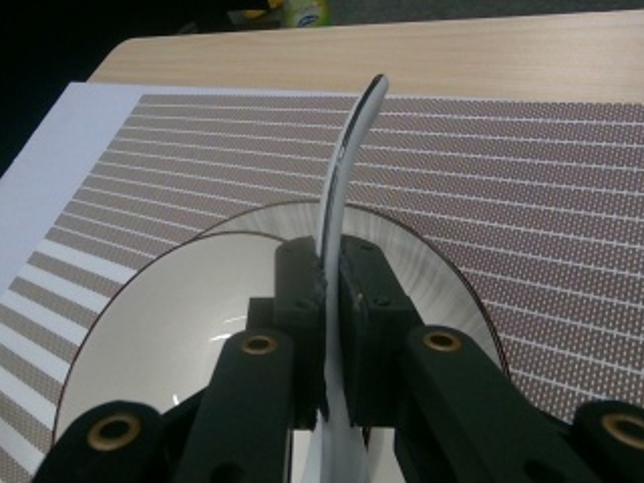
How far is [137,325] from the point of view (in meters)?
0.171

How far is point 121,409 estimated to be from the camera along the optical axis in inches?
2.40

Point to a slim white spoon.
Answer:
(345, 166)

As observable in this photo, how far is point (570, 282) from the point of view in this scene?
0.188 meters

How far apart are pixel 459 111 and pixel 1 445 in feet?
1.070

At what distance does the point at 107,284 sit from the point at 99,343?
0.413ft

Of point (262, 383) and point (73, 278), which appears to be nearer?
point (262, 383)

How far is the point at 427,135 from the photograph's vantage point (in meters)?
0.252

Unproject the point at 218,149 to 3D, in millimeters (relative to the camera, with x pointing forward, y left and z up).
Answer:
(305, 74, 65)

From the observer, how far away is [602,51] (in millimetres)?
273

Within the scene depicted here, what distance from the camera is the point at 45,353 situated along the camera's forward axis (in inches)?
10.30

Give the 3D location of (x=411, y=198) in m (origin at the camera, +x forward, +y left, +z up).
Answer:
(0.234, -0.046, 0.023)

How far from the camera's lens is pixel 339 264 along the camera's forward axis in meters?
0.113

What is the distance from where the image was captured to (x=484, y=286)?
0.652ft

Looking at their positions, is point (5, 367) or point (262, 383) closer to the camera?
point (262, 383)

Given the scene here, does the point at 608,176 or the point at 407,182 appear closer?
the point at 608,176

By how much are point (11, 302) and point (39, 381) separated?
8.1 cm

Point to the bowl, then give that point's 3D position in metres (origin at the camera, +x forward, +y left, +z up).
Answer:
(182, 325), at (0.182, 0.060, -0.036)

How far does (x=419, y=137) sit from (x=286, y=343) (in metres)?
0.202
